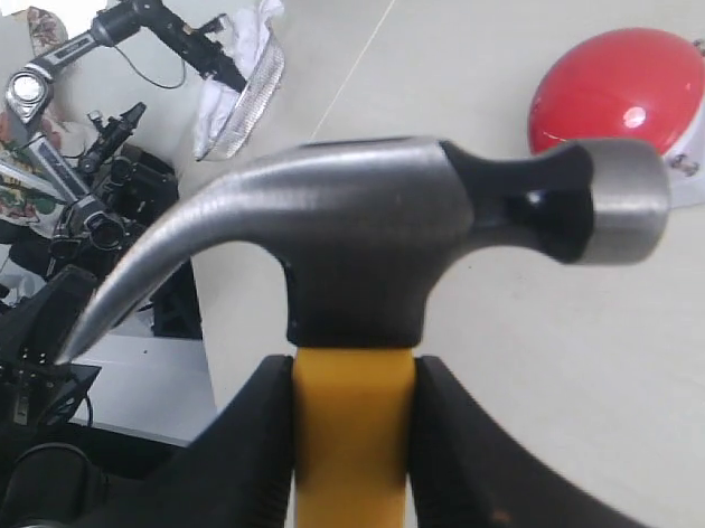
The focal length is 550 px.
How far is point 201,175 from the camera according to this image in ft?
4.367

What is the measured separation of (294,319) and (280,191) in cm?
2.5

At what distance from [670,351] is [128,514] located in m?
0.263

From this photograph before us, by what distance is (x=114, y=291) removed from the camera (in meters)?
0.105

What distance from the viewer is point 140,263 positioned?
0.103 metres

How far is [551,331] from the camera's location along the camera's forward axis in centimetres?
32.0

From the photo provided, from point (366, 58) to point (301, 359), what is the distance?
718 mm

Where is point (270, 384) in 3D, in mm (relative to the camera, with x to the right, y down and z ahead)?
(-15, 22, 101)

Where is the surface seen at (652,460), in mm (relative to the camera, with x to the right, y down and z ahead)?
(132, 86, 249)

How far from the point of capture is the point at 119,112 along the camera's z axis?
1797 mm

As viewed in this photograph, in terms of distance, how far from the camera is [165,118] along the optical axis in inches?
73.73

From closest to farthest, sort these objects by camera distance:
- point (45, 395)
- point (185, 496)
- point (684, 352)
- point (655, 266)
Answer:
point (185, 496) < point (684, 352) < point (655, 266) < point (45, 395)

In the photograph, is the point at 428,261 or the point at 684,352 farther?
the point at 684,352

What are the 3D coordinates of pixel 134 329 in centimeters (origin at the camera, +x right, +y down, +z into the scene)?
(-53.1, 15.9, 135.7)

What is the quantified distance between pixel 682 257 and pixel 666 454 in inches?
3.73

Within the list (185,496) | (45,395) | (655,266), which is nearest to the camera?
(185,496)

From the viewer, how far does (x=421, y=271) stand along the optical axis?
0.097 meters

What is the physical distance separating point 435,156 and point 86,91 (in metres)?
1.939

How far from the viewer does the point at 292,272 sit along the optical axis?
10.0 centimetres

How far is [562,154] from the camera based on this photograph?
0.312ft

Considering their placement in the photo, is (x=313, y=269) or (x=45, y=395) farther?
(x=45, y=395)

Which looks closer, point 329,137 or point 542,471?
point 542,471

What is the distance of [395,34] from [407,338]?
2.251ft
